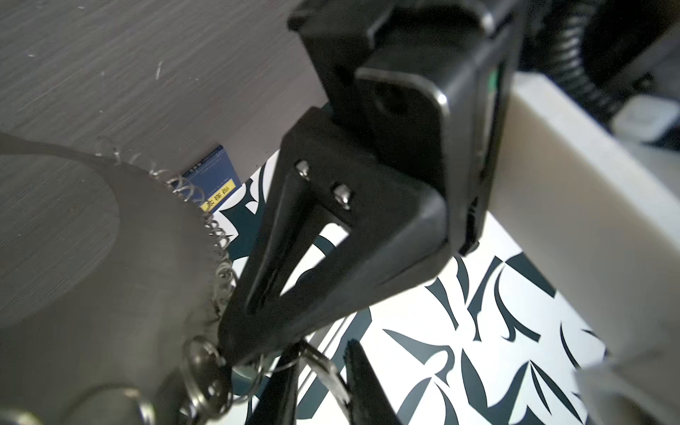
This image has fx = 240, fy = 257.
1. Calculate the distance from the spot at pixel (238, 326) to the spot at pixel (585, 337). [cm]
86.4
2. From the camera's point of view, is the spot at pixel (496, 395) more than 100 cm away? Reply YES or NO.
NO.
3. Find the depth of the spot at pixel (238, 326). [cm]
8.2
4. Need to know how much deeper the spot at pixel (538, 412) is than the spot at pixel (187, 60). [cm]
18.4
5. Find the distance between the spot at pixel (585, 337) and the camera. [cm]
57.8
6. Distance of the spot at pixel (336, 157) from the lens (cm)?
7.6
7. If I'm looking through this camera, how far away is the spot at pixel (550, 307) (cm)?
60.0
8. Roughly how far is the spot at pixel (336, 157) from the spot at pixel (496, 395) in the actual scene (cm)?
70.8
